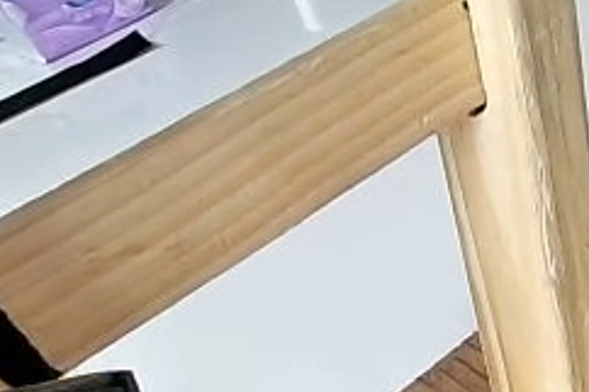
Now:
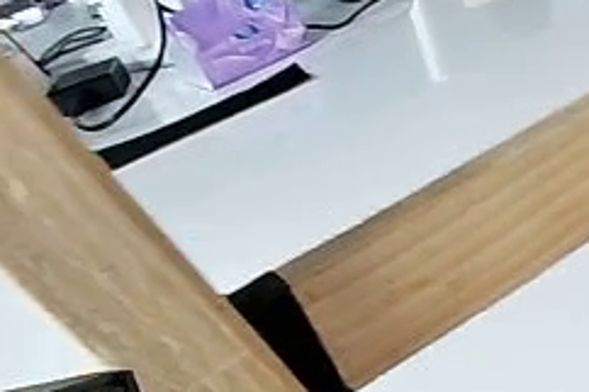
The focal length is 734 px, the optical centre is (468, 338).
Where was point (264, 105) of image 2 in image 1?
[103, 78]
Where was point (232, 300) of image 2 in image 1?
out of view
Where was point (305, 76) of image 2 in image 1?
[148, 45]
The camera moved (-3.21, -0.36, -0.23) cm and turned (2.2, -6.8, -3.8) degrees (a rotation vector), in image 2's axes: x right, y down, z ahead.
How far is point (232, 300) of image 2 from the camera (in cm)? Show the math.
Same point in image 1: out of view, so can't triangulate
Depth by eye ~ 12.0 cm
